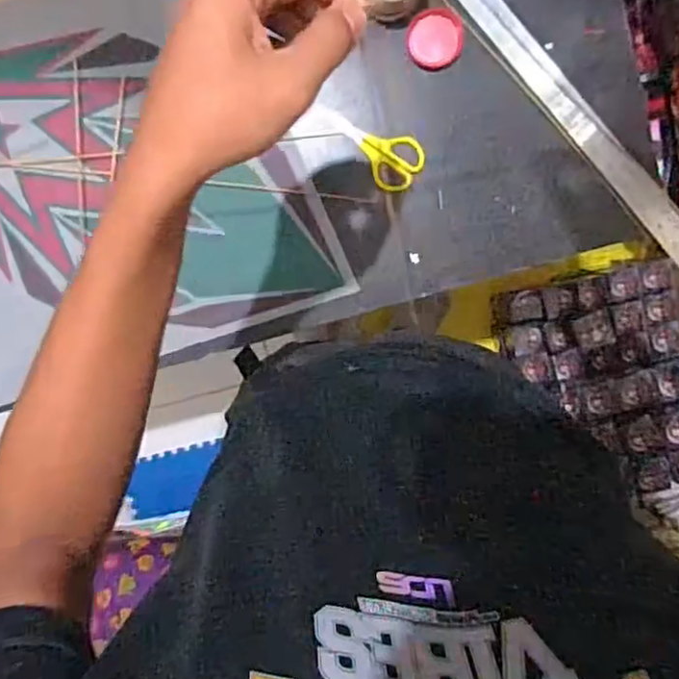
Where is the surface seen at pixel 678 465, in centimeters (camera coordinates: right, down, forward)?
(57.5, 21.5, 114.7)

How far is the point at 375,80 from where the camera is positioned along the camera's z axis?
631mm

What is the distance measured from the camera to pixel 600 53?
63.3 centimetres

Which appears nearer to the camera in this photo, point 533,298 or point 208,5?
point 208,5

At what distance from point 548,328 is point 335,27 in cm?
106.1

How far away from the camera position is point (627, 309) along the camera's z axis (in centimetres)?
126.4

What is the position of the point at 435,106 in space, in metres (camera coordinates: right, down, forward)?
(0.092, -0.228, 0.635)

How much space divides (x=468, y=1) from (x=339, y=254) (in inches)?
10.52

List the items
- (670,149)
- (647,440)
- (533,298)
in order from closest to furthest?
(670,149) < (647,440) < (533,298)

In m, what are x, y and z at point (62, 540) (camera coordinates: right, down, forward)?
(-0.148, 0.107, 0.334)

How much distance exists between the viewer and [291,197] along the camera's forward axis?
648 millimetres

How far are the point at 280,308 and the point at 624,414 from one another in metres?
0.750

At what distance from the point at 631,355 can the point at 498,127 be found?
2.562 feet

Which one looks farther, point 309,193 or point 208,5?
point 309,193

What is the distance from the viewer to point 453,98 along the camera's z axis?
0.637m

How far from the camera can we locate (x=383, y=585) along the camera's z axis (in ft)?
0.855

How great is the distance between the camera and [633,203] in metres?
0.641

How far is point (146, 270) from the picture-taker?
1.023 feet

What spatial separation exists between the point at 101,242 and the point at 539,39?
1.677 ft

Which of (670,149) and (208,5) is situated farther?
(670,149)

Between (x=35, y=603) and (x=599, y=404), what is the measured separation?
1.037m

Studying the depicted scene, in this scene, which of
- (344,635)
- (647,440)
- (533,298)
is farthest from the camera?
(533,298)

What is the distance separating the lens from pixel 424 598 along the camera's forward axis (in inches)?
10.22
